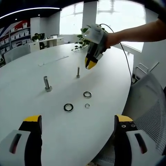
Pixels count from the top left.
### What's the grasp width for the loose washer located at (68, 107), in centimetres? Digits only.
3.4

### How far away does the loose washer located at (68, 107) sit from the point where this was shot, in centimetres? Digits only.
24.5

